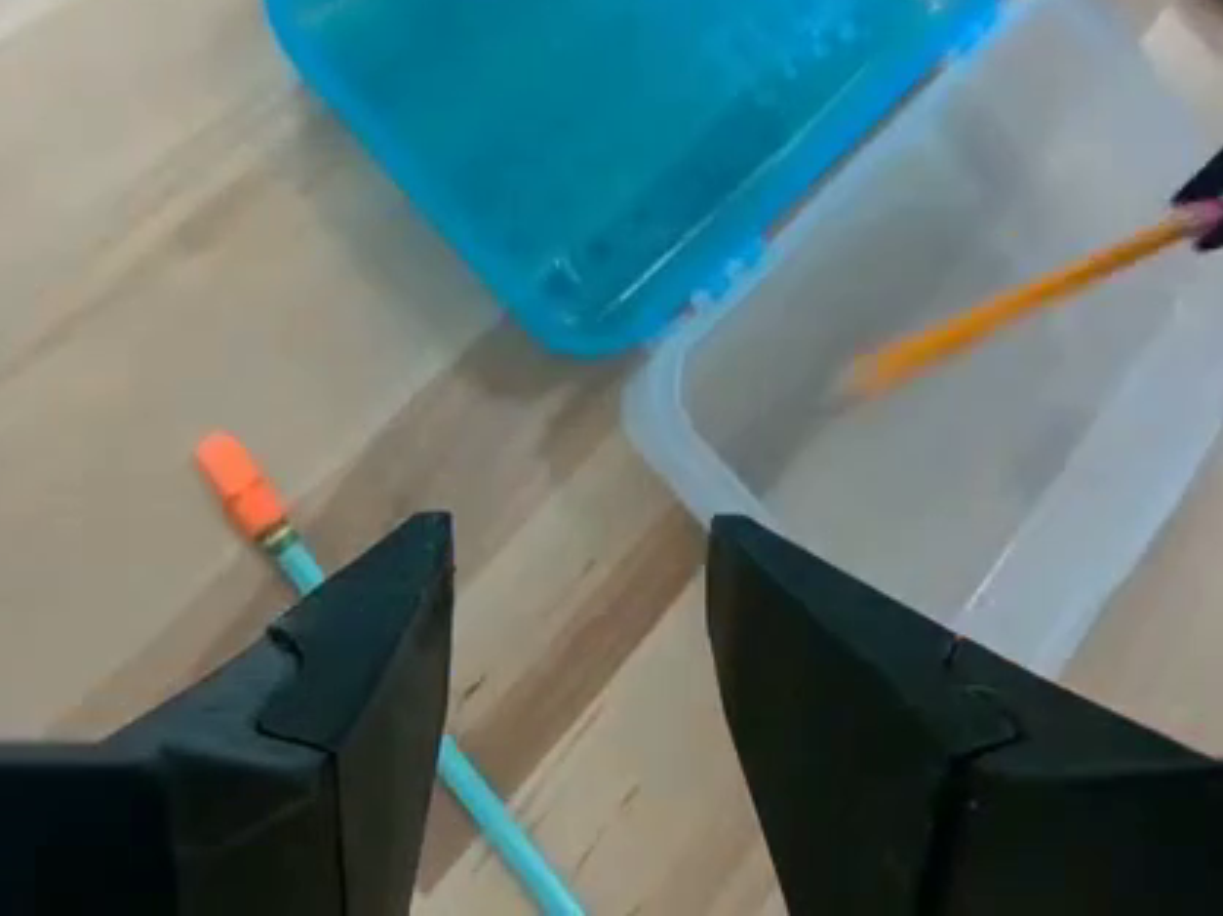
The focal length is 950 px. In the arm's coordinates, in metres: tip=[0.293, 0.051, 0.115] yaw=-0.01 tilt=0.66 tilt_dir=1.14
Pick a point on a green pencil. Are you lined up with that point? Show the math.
Green pencil: at (247, 484)
Spot straight below the gripper: (391, 603)
Offset right in the picture ≈ -0.035 m
Offset up in the picture ≈ 0.028 m
Picture right, in the arm's axes = (cos(yaw), sin(yaw)) = (cos(-0.01), sin(-0.01)) = (1.000, -0.010)
Picture up, in the arm's axes = (-sin(yaw), cos(yaw)) = (0.010, 1.000)
Move = offset right × picture right + offset up × picture up = -0.035 × (1.000, -0.010) + 0.028 × (0.010, 1.000) = (-0.035, 0.028) m
Goal = tip + move = (0.293, 0.051) + (-0.035, 0.028) = (0.258, 0.079) m
Distance to move = √((-0.035)² + 0.028²) = 0.045 m
Lined up (within 0.02 m)? 0.045 ≥ 0.02, so no
